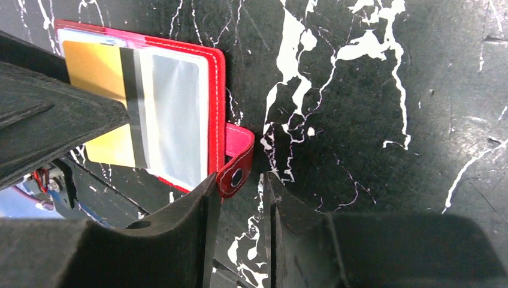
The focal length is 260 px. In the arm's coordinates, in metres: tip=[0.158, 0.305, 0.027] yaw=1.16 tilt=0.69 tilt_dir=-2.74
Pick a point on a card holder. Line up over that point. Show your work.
Card holder: pixel (228, 141)
Going straight down, the gripper lands at: (240, 177)
Gap right in the image ≈ -0.015 m
Gap up in the image ≈ 0.015 m
Image right, in the arm's axes = (cos(yaw), sin(yaw)) = (cos(1.16), sin(1.16)) = (0.399, 0.917)
Image up, in the arm's axes = (-sin(yaw), cos(yaw)) = (-0.917, 0.399)
Move = gap right × image right + gap up × image up = -0.015 × (0.399, 0.917) + 0.015 × (-0.917, 0.399) = (-0.020, -0.008) m
Target = tip + move = (0.158, 0.305) + (-0.020, -0.008) = (0.138, 0.297) m
Distance to move = √((-0.020)² + (-0.008)²) = 0.022 m
Lined up to begin with (within 0.02 m)? 0.022 ≥ 0.02, so no
